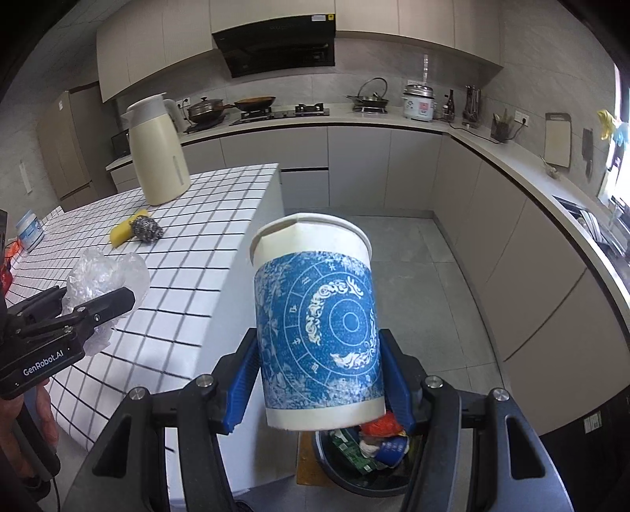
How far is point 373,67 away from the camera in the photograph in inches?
55.34

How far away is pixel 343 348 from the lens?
8.9cm

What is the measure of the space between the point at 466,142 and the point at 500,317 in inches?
40.26

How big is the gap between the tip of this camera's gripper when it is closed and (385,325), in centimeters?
115.3

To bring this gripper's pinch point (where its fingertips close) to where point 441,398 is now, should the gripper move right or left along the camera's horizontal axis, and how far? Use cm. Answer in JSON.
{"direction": "right", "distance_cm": 4.1}

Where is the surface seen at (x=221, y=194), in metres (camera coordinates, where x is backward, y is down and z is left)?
(-0.460, -0.162, 0.202)

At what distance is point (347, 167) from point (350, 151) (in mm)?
129

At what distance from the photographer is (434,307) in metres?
1.252

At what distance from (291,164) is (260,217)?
1.342 m

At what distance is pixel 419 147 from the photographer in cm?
141.7

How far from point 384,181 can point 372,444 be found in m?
1.662

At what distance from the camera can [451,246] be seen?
152.5 cm

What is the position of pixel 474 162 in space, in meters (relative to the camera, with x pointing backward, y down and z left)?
(-1.071, -0.625, -0.902)

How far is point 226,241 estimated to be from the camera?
34.3 cm

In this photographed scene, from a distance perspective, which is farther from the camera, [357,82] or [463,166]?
[357,82]

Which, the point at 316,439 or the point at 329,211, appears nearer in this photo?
the point at 316,439

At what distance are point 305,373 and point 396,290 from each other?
1.359 m

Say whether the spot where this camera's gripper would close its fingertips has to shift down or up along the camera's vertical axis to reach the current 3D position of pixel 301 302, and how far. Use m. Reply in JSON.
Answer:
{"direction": "up", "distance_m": 0.024}

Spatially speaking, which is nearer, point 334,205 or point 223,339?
point 223,339

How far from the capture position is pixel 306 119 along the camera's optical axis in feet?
4.471

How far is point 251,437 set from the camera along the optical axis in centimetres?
33.2

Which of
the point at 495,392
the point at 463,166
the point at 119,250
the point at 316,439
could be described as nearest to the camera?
the point at 495,392

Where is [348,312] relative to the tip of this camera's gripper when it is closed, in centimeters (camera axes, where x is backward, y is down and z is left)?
(3.2, -2.0, -1.2)

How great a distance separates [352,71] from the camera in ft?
4.783

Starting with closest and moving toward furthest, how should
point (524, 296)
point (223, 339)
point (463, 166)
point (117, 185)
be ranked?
point (223, 339), point (524, 296), point (463, 166), point (117, 185)

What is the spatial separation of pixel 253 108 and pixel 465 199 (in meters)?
1.630

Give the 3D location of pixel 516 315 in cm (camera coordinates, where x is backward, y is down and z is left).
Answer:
(-82.1, 20.1, -91.5)
